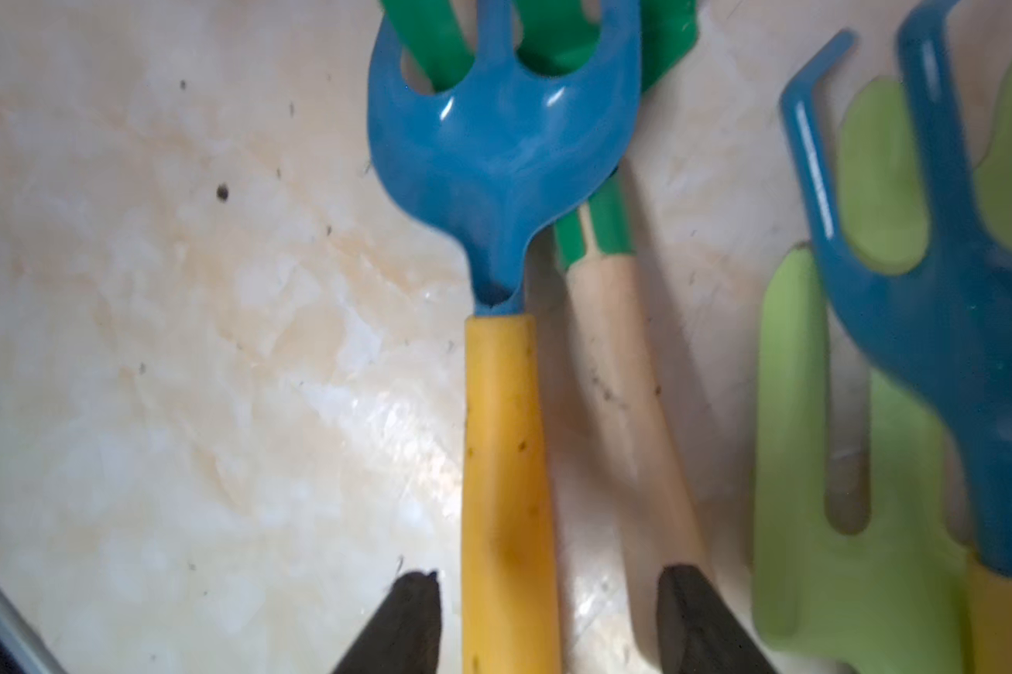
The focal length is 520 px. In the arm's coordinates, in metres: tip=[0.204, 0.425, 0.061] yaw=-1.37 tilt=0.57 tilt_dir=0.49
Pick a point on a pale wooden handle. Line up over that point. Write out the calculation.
Pale wooden handle: pixel (623, 340)
Spot straight below the gripper: (576, 527)
Offset right in the image ≈ 0.014 m
Offset up in the image ≈ 0.048 m
Image right, in the arm's axes = (cos(yaw), sin(yaw)) = (cos(-1.37), sin(-1.37)) = (0.199, -0.980)
Image up, in the arm's axes = (-sin(yaw), cos(yaw)) = (0.980, 0.199)
Move = offset right × image right + offset up × image up = 0.014 × (0.199, -0.980) + 0.048 × (0.980, 0.199) = (0.050, -0.004) m
Goal = tip + move = (0.204, 0.425) + (0.050, -0.004) = (0.254, 0.421) m
Distance to move = √(0.050² + (-0.004)²) = 0.050 m
Already lined up (within 0.02 m)? 0.050 ≥ 0.02, so no
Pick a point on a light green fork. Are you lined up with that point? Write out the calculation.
Light green fork: pixel (831, 542)
Spot straight below the gripper: (576, 527)
Offset right in the image ≈ 0.062 m
Offset up in the image ≈ 0.004 m
Image right, in the arm's axes = (cos(yaw), sin(yaw)) = (cos(-1.37), sin(-1.37)) = (0.199, -0.980)
Image up, in the arm's axes = (-sin(yaw), cos(yaw)) = (0.980, 0.199)
Move = offset right × image right + offset up × image up = 0.062 × (0.199, -0.980) + 0.004 × (0.980, 0.199) = (0.016, -0.060) m
Goal = tip + move = (0.204, 0.425) + (0.016, -0.060) = (0.220, 0.365) m
Distance to move = √(0.016² + (-0.060)²) = 0.062 m
Lined up (within 0.02 m)? 0.062 ≥ 0.02, so no
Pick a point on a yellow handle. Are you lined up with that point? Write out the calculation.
Yellow handle: pixel (506, 470)
Spot straight below the gripper: (576, 527)
Offset right in the image ≈ -0.012 m
Offset up in the image ≈ 0.020 m
Image right, in the arm's axes = (cos(yaw), sin(yaw)) = (cos(-1.37), sin(-1.37)) = (0.199, -0.980)
Image up, in the arm's axes = (-sin(yaw), cos(yaw)) = (0.980, 0.199)
Move = offset right × image right + offset up × image up = -0.012 × (0.199, -0.980) + 0.020 × (0.980, 0.199) = (0.017, 0.016) m
Goal = tip + move = (0.204, 0.425) + (0.017, 0.016) = (0.221, 0.441) m
Distance to move = √(0.017² + 0.016²) = 0.023 m
Lined up (within 0.02 m)? 0.023 ≥ 0.02, so no
